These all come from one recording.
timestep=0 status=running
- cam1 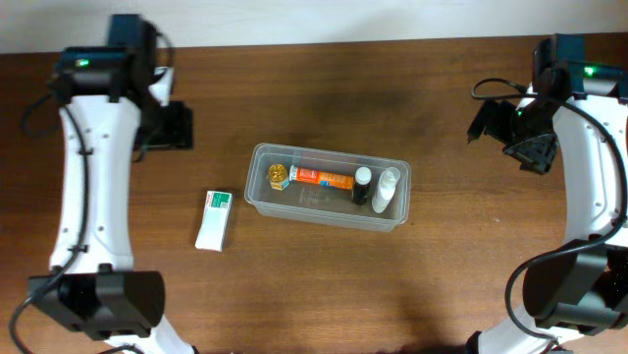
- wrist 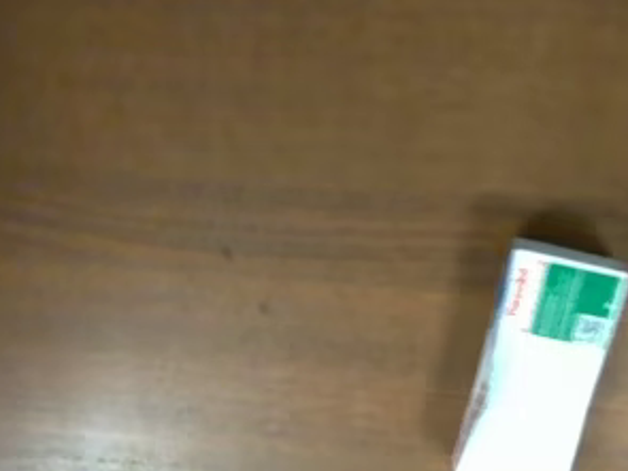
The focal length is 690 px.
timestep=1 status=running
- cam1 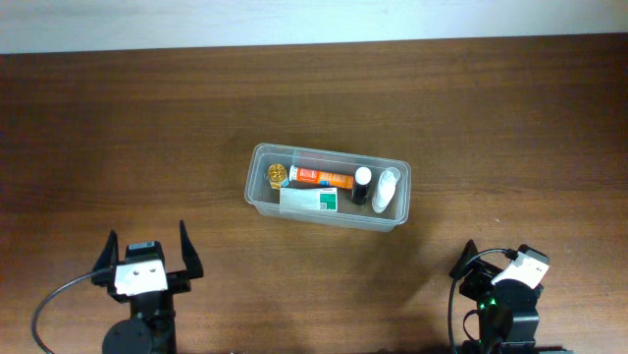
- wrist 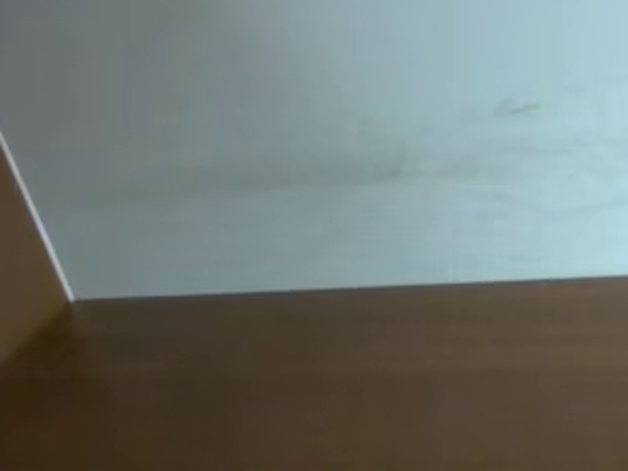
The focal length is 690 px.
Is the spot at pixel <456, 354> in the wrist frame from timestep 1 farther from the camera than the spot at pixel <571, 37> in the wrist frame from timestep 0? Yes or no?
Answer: yes
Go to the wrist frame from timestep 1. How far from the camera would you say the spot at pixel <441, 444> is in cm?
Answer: 47.8 centimeters
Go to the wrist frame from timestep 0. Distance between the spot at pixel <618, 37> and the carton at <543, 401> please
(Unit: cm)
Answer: 16.3 centimeters
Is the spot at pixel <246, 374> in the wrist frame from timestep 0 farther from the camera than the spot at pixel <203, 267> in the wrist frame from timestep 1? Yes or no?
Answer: no
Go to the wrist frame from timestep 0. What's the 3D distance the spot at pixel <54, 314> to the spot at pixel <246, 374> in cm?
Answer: 10.4 centimeters
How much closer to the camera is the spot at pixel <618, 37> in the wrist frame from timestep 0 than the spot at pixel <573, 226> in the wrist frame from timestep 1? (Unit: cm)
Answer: 34.0 centimeters
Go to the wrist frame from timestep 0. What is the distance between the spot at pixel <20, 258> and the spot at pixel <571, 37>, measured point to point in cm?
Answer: 28.8 centimeters
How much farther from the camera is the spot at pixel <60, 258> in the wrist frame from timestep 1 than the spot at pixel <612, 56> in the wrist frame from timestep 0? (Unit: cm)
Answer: 54.1 centimeters
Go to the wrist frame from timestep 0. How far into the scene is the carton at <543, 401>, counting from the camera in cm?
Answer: 29.5 centimeters
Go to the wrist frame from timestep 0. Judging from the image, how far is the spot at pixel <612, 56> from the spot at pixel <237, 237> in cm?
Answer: 19.1 centimeters
